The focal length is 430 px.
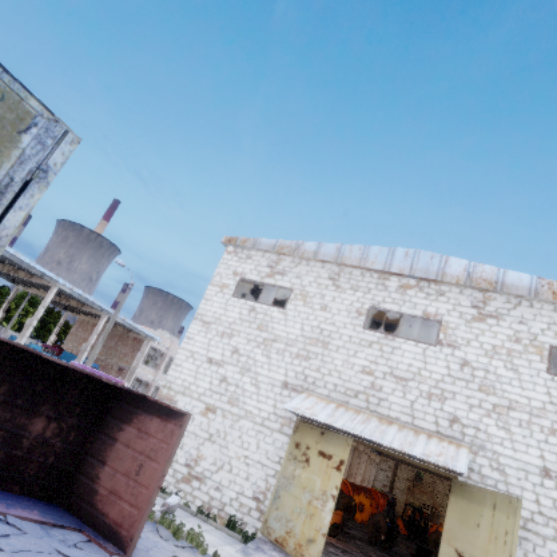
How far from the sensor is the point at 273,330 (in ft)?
61.7

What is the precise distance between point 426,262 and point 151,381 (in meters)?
38.4

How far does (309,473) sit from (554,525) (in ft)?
24.1

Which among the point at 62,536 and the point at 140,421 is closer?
the point at 62,536

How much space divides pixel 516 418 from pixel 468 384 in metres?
1.72

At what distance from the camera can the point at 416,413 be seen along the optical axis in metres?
15.5

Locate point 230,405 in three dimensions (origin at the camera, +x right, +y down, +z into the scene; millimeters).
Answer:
(-1957, 5145, 17966)

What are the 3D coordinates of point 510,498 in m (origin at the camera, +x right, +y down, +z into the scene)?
(6.30, 5.93, 12.03)

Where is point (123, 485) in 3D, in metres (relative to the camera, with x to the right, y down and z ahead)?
(-3.60, 4.79, 10.37)

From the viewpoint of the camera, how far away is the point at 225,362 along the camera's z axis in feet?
62.1

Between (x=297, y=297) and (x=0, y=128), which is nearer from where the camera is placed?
(x=0, y=128)

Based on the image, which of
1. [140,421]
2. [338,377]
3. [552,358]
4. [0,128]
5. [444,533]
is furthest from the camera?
[552,358]

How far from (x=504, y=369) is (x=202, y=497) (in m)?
11.9

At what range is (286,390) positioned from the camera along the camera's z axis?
17429mm

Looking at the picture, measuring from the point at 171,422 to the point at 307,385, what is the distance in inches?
301

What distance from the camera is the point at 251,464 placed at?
54.6 ft

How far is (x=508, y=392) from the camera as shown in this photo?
14.8 meters

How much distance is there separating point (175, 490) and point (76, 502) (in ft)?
23.3

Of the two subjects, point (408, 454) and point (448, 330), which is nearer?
point (408, 454)

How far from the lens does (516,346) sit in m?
15.3

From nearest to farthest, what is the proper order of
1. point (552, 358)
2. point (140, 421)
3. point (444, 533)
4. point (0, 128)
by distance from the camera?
point (0, 128) → point (140, 421) → point (444, 533) → point (552, 358)

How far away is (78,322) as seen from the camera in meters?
50.1

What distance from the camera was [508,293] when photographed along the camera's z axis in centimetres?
1594
